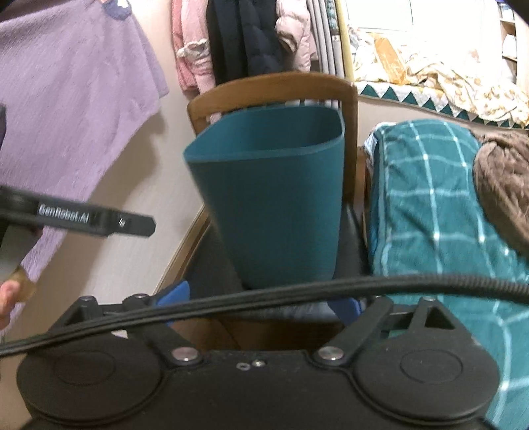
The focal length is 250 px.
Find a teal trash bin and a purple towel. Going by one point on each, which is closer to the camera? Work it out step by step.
Teal trash bin: at (267, 169), depth ≈ 26.9 cm
Purple towel: at (81, 75), depth ≈ 43.9 cm
Compare the depths: 26.9 < 43.9
Closer: teal trash bin
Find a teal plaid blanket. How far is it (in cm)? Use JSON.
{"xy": [428, 224], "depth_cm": 36.4}
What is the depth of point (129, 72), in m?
0.577
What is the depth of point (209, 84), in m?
1.071
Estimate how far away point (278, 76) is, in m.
0.544
